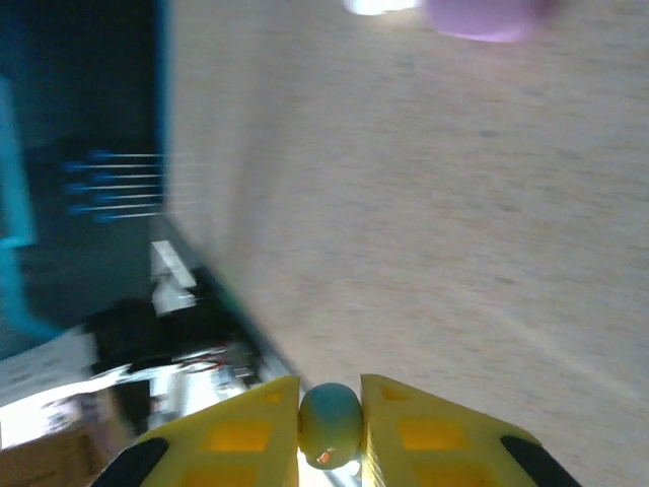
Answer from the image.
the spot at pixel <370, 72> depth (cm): 25.6
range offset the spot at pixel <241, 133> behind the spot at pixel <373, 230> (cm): 13.9
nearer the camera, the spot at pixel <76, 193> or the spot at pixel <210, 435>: spot at pixel <210, 435>
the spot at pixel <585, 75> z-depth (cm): 16.1
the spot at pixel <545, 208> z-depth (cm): 18.1
